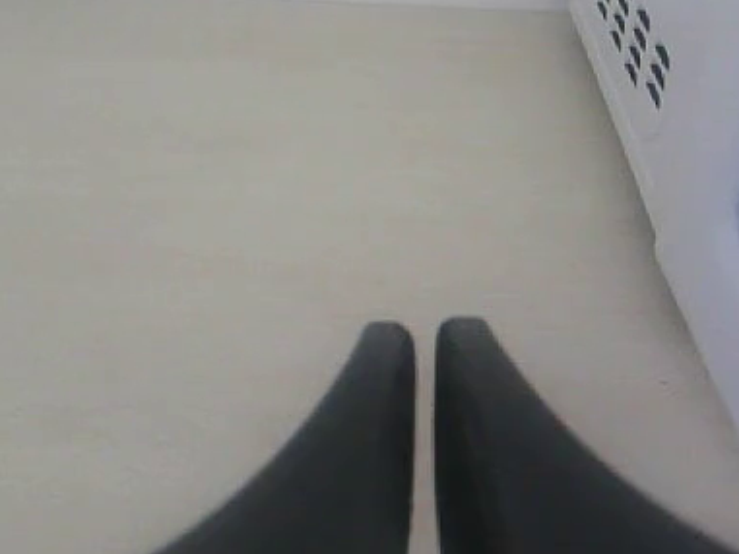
Find the distance between the spot at pixel x=695, y=361 and the camera. About 37.8 cm.
The spot at pixel x=322, y=167 and the spot at pixel x=66, y=57: distance? About 19.0 cm.
How much farther than the spot at pixel x=99, y=231 is the spot at pixel x=476, y=115 from the camera? About 9.1 cm.
Depth-wise, which is further back, the spot at pixel x=66, y=57 or the spot at pixel x=342, y=239? The spot at pixel x=66, y=57.
Find the distance between the spot at pixel x=237, y=312 and the camera. About 39.6 cm.
Is distance camera to the spot at pixel x=322, y=167 smaller than 28 cm? Answer yes or no. No.
